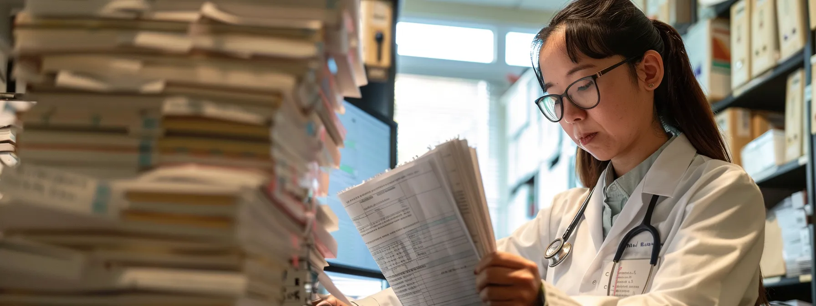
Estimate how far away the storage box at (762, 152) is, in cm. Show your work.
Endpoints: (783, 130), (748, 173)
Real size ≈ 20.6 cm
Apparent size = √((783 - 748)² + (173 - 130)²) = 55 px
Focal length ≈ 660 px
Distance = focal length × real size / apparent size = 660 × 20.6 / 55 = 247.2 cm
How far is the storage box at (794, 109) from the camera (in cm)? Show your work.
Endpoints: (795, 71), (794, 159)
Real size ≈ 30.8 cm
Apparent size = √((795 - 794)² + (159 - 71)²) = 88 px
Distance = focal length × real size / apparent size = 660 × 30.8 / 88 = 231.0 cm
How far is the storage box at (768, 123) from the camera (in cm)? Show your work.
Endpoints: (751, 124), (784, 124)
Real size ≈ 13.4 cm
Apparent size = 784 - 751 = 33 px
Distance = focal length × real size / apparent size = 660 × 13.4 / 33 = 268.0 cm
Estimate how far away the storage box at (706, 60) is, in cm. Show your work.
Endpoints: (703, 20), (715, 101)
Real size ≈ 34.6 cm
Apparent size = √((715 - 703)² + (101 - 20)²) = 82 px
Distance = focal length × real size / apparent size = 660 × 34.6 / 82 = 278.5 cm
